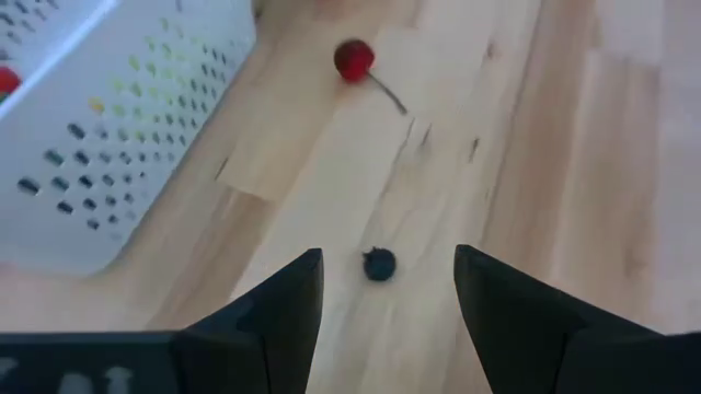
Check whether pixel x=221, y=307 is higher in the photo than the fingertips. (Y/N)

N

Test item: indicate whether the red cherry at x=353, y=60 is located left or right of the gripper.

left

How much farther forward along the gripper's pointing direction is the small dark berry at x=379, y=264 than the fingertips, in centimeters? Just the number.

4.0

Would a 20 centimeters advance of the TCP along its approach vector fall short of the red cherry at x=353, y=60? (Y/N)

N

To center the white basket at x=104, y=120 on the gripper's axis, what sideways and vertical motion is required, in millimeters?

left by 100 / up by 39

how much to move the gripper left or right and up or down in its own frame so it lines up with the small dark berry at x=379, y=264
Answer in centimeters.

right by 0.1 / down by 2.4

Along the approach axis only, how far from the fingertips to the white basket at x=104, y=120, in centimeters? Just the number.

3.1

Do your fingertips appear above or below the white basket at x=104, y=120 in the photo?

below

